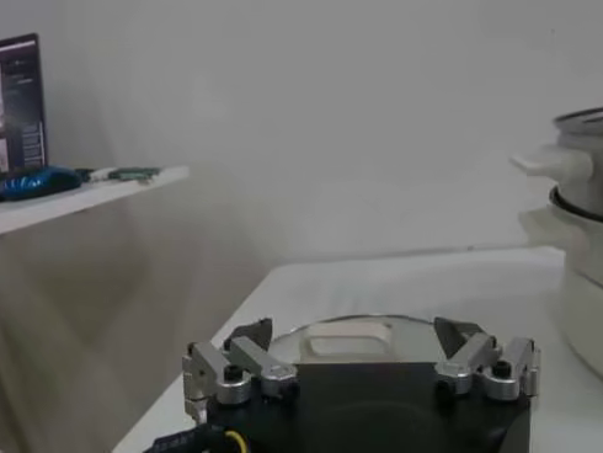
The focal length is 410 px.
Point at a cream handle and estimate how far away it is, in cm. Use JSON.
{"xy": [560, 164], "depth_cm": 31.2}
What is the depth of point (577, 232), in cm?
32.5
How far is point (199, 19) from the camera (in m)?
0.674
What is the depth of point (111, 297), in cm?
87.2
